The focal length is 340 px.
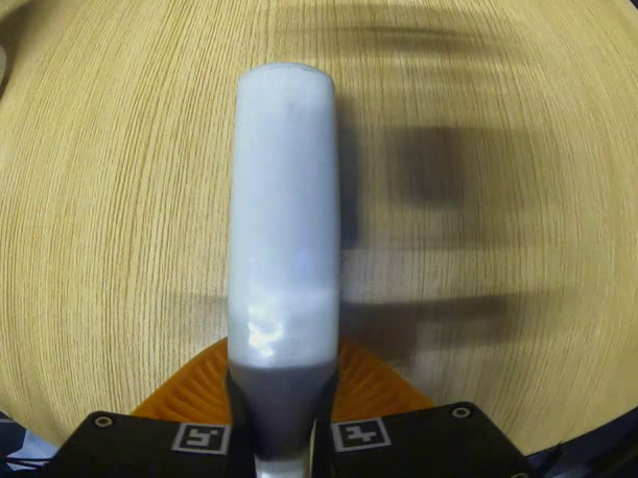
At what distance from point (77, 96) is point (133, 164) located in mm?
87

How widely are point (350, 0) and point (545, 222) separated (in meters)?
0.185

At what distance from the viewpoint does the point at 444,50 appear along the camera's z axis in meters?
0.160

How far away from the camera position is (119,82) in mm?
169

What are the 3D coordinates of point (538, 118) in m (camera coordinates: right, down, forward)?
(0.127, -0.072, 0.153)

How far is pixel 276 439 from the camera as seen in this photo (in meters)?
0.102

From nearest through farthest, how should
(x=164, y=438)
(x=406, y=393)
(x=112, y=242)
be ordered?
(x=164, y=438) < (x=406, y=393) < (x=112, y=242)

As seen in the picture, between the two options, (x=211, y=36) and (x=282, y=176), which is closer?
(x=282, y=176)

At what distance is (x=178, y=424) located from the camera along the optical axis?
0.238 feet

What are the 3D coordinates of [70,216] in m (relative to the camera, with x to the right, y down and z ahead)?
(-0.145, -0.014, 0.164)

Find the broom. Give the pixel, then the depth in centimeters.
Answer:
(282, 218), 10.0 centimeters

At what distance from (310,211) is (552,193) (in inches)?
5.43

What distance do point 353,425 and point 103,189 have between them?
179mm

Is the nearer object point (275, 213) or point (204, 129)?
point (275, 213)

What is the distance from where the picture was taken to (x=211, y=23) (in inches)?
6.69

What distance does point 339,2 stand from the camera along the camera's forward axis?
6.60 inches

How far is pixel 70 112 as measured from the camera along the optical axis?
0.171 metres

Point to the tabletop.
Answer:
(98, 157)

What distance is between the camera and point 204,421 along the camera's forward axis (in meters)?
0.082
